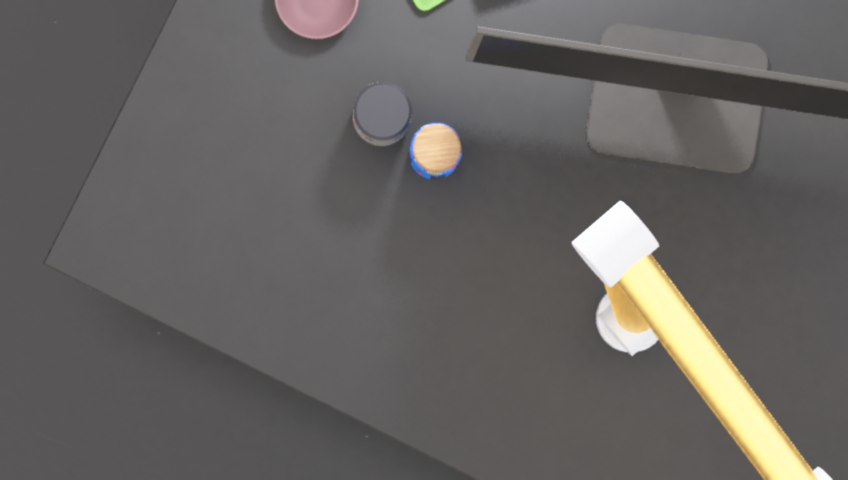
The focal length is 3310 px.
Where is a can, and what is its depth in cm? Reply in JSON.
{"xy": [382, 113], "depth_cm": 415.7}
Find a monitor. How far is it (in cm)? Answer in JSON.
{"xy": [668, 91], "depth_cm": 415.6}
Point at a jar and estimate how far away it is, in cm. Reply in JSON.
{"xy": [435, 151], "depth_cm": 414.0}
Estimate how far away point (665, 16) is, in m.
4.282
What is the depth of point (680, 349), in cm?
375.1
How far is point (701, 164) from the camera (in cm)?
426.5
